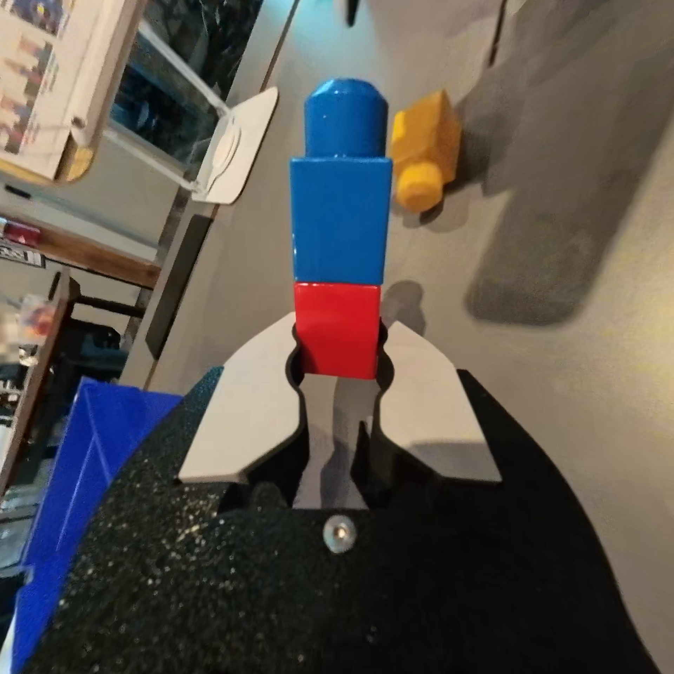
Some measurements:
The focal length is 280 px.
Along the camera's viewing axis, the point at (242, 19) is 270.4 cm out.
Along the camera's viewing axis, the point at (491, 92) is 17.4 cm out.
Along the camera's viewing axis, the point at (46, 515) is 30.0 cm out.
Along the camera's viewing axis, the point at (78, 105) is 31.8 cm out.
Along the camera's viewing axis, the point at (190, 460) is 6.5 cm out.
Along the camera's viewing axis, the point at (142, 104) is 303.0 cm out.
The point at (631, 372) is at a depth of 10.9 cm.
